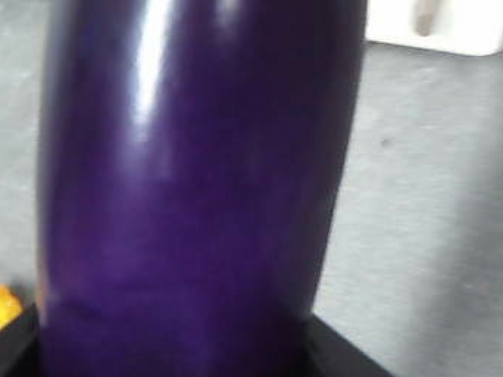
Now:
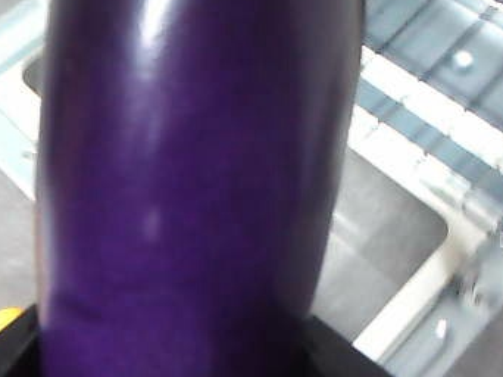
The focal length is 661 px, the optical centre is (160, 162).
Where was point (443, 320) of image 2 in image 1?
hidden
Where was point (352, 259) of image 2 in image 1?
hidden
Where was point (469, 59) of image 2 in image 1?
out of view
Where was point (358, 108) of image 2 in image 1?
hidden
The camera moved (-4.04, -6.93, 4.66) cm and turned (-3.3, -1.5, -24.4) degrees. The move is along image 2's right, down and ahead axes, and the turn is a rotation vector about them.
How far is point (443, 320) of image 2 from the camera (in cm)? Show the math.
In image 1: hidden, so can't triangulate
Estimated depth ≈ 32.0 cm
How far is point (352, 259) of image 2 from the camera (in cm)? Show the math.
In image 1: hidden, so can't triangulate
Estimated depth ≈ 33.8 cm
